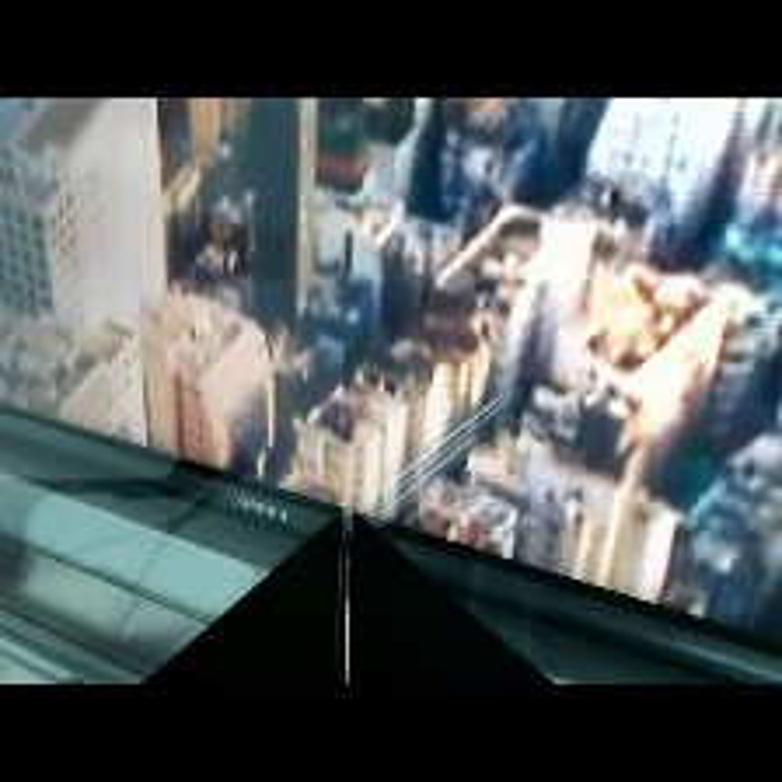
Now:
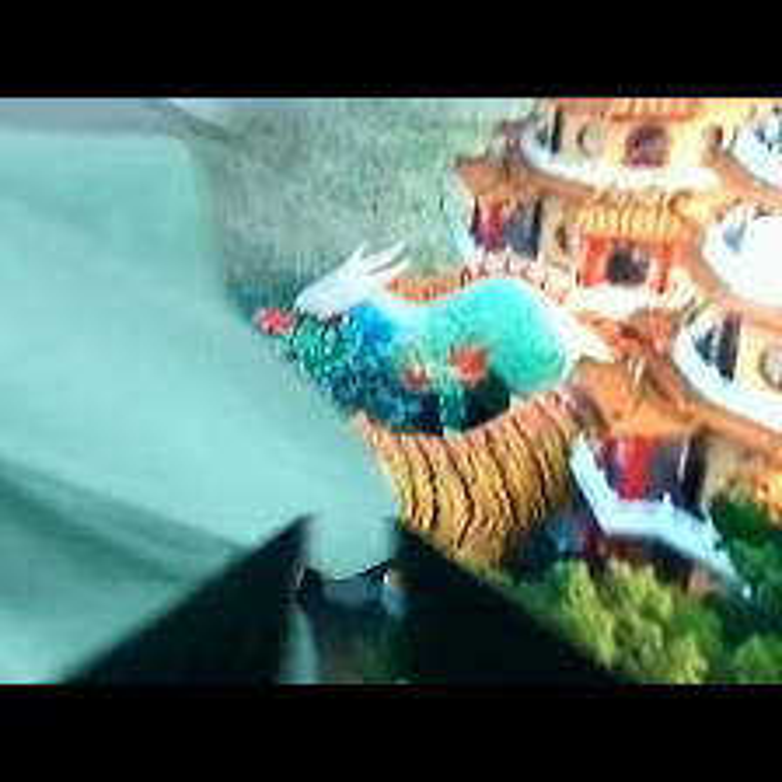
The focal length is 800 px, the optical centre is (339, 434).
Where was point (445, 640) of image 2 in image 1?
on the gripper
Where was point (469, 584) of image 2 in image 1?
on the gripper
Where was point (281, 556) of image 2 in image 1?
on the gripper
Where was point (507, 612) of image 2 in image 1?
on the gripper
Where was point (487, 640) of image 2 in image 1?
on the gripper
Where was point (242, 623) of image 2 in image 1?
on the gripper
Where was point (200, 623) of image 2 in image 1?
on the gripper
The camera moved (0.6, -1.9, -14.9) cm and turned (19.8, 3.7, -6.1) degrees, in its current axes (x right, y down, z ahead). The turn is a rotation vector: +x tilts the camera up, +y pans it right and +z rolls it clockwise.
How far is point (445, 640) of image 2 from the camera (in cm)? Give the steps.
In image 1: it moves with the camera, so can't triangulate
Depth ≈ 13.8 cm
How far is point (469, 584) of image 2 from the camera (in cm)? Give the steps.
In image 1: it moves with the camera, so can't triangulate
Depth ≈ 15.4 cm
